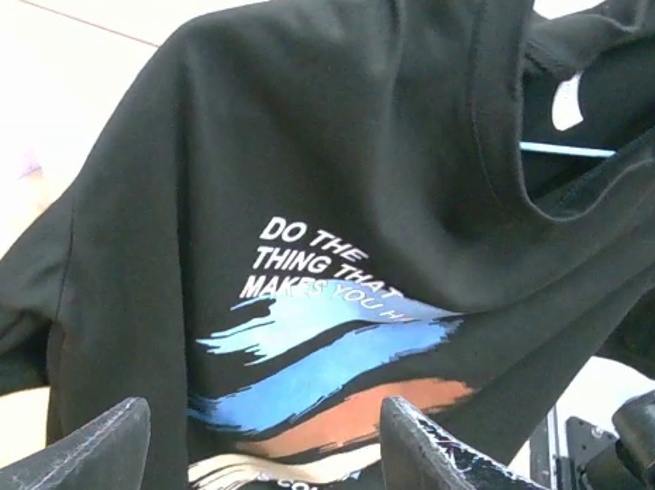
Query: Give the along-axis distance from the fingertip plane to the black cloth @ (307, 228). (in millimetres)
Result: 119 millimetres.
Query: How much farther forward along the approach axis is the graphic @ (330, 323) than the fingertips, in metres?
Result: 0.12 metres.
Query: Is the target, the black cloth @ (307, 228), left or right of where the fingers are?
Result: Right.
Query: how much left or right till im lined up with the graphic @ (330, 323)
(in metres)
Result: Right 0.03 metres.
